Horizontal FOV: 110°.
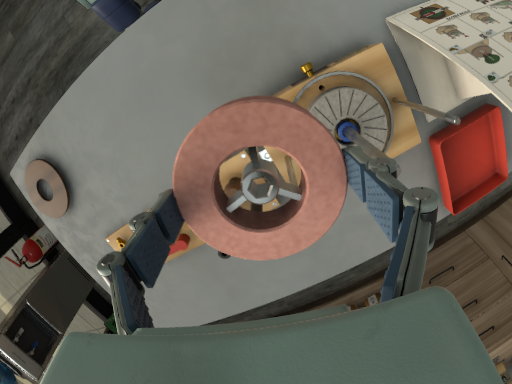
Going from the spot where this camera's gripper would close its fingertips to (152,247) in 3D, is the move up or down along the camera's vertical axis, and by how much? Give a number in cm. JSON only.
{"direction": "down", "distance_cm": 3.1}

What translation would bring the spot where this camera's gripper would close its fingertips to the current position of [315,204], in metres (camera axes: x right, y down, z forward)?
(0.037, 0.009, 0.002)

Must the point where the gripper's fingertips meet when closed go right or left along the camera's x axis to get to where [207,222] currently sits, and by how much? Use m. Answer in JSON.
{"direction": "left", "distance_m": 0.036}

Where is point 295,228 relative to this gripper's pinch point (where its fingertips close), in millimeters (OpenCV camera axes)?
(25, 26, 11)

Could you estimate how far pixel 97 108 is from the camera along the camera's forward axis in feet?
1.304

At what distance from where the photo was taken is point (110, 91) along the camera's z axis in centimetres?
38.5

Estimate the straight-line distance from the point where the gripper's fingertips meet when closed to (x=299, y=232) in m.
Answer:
0.042

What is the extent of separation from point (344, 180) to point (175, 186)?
4.33 inches

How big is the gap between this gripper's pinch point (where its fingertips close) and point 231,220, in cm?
3.0

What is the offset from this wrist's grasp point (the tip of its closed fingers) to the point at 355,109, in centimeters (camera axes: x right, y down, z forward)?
(12.3, -10.3, 13.9)

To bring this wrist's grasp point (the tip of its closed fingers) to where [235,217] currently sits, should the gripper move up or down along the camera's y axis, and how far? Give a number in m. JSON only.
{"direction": "down", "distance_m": 0.019}

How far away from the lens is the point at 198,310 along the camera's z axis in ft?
1.993

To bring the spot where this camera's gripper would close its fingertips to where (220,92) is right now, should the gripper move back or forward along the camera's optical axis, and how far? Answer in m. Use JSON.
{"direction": "forward", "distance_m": 0.217}

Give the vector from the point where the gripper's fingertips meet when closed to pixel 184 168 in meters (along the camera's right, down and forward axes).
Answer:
(-0.048, -0.014, -0.007)

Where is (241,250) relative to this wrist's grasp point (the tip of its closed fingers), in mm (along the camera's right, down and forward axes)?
(-13, 44, 20)

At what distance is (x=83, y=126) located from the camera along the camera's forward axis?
412 millimetres

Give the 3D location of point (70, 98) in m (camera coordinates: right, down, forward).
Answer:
(-0.344, -0.173, 0.387)

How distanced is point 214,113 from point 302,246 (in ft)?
0.362

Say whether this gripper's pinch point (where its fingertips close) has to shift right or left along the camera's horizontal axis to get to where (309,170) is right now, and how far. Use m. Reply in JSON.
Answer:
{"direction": "right", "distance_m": 0.031}

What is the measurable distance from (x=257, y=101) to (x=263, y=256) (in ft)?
0.361
